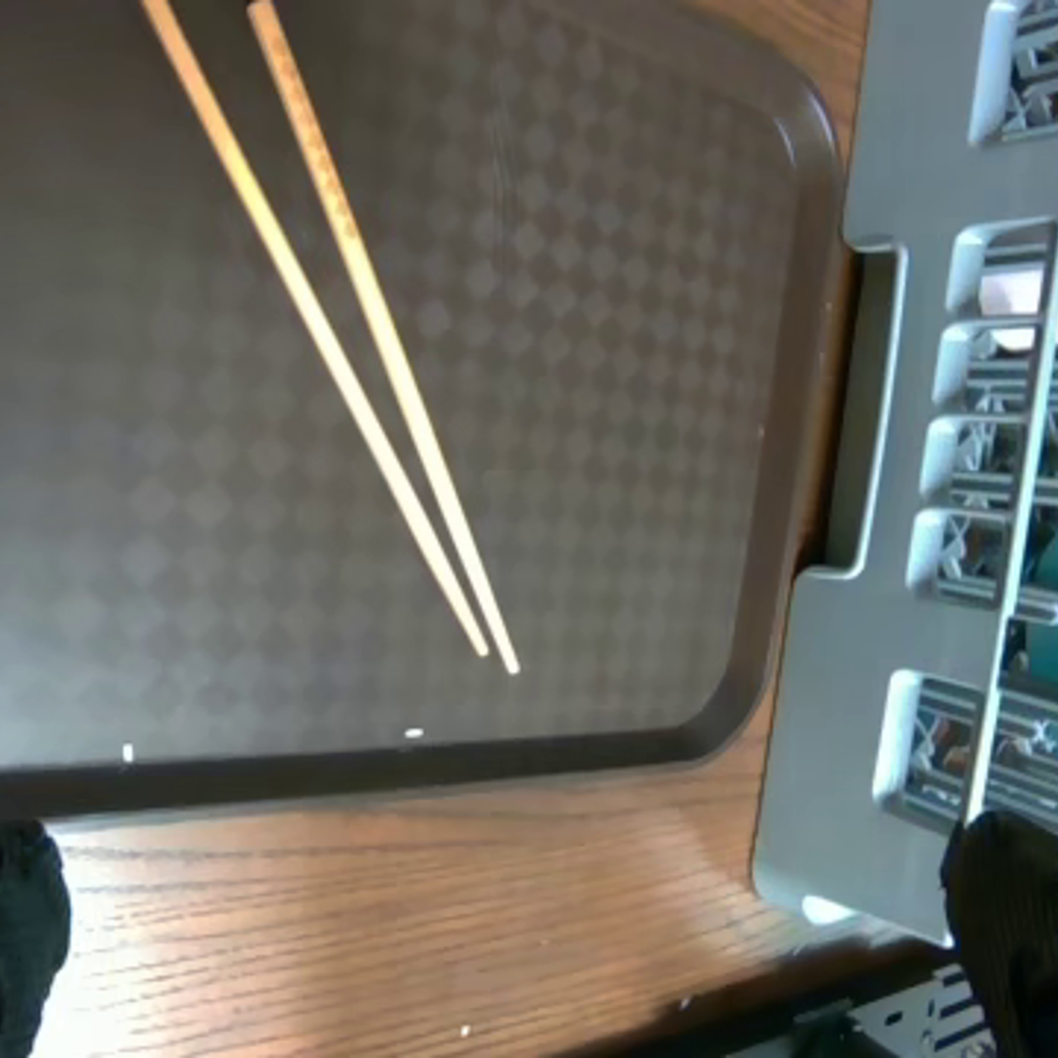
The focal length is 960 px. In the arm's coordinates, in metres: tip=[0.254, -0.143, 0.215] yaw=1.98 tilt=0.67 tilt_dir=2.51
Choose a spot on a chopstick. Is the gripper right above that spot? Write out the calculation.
Chopstick: at (362, 283)
Going straight down, the gripper lands at: (64, 557)
Gap right in the image ~ 0.095 m
Gap up in the image ~ 0.084 m
Image right, in the arm's axes = (cos(yaw), sin(yaw)) = (cos(1.98), sin(1.98)) = (-0.398, 0.917)
Image up, in the arm's axes = (-sin(yaw), cos(yaw)) = (-0.917, -0.398)
Move = gap right * image right + gap up * image up = 0.095 * (-0.398, 0.917) + 0.084 * (-0.917, -0.398) = (-0.115, 0.054) m
New position = tip + move = (0.254, -0.143) + (-0.115, 0.054) = (0.139, -0.089) m
Length of the move = sqrt((-0.115)**2 + 0.054**2) = 0.127 m
Lined up (within 0.02 m)? 0.127 >= 0.02, so no
